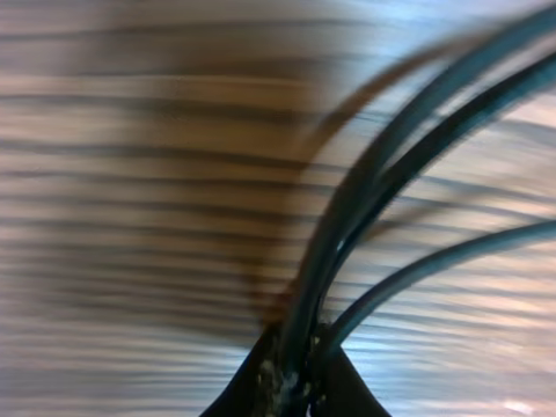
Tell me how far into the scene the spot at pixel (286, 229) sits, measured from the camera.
8.6 centimeters
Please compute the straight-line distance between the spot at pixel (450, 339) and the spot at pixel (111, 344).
8.7 centimeters
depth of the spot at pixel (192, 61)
7.5 centimeters
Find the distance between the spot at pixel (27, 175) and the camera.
8.4 centimeters
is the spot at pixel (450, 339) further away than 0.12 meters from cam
No
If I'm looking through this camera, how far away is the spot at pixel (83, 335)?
9.7 centimeters
